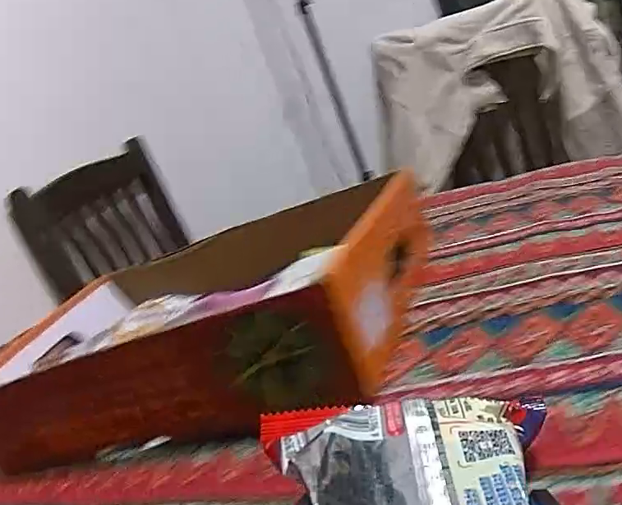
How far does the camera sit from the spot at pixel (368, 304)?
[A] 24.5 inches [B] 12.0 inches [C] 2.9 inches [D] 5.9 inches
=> [B] 12.0 inches
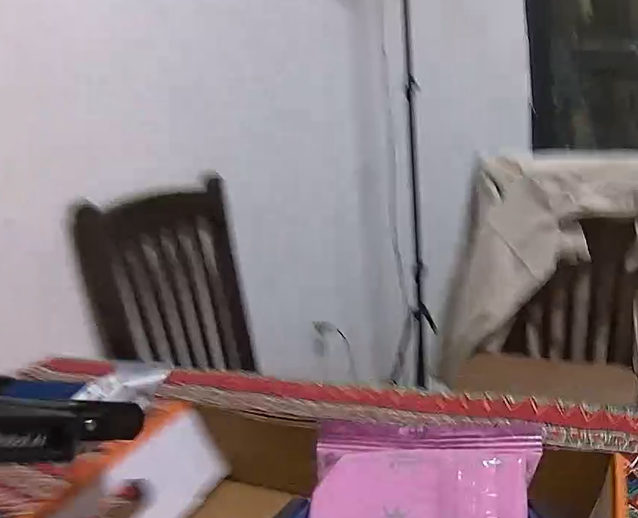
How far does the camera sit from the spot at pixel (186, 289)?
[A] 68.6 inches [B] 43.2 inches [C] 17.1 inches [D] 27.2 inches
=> [B] 43.2 inches
